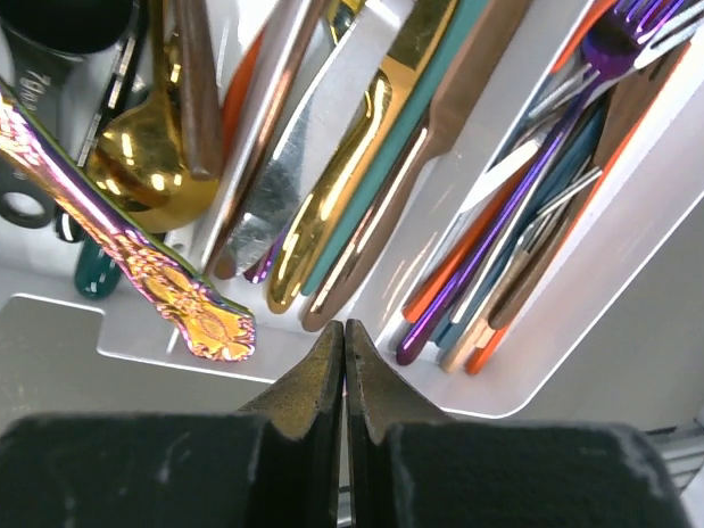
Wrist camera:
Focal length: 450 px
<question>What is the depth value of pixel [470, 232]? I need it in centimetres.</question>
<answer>20.8 cm</answer>
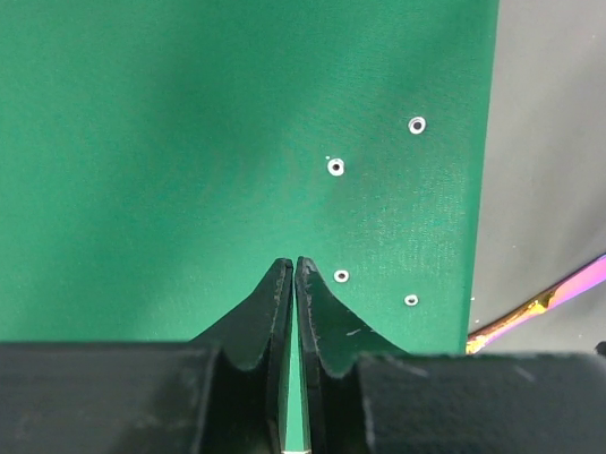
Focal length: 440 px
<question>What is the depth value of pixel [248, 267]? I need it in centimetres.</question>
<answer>20.3 cm</answer>
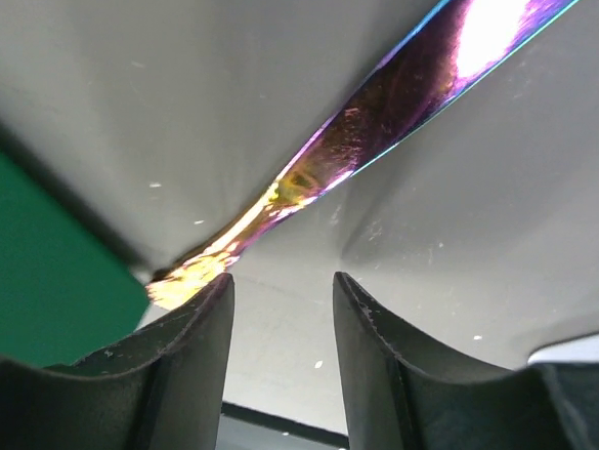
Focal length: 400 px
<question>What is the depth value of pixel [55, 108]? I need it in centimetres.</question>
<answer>12.0 cm</answer>
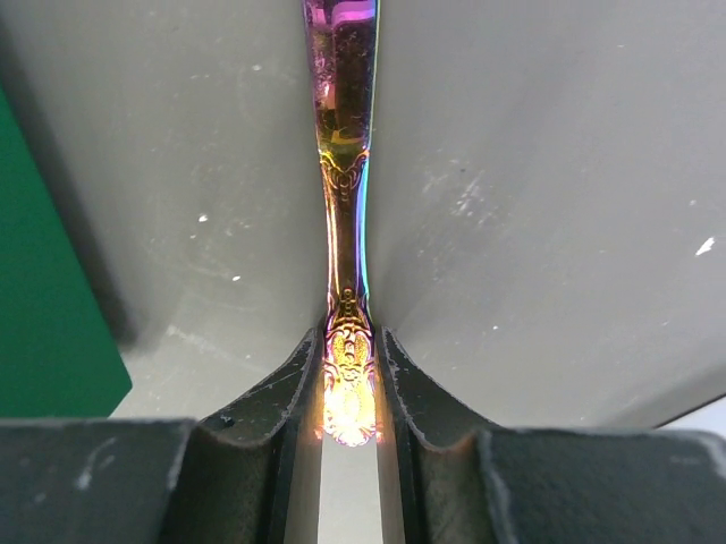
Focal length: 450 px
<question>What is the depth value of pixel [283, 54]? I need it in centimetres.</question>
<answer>11.1 cm</answer>
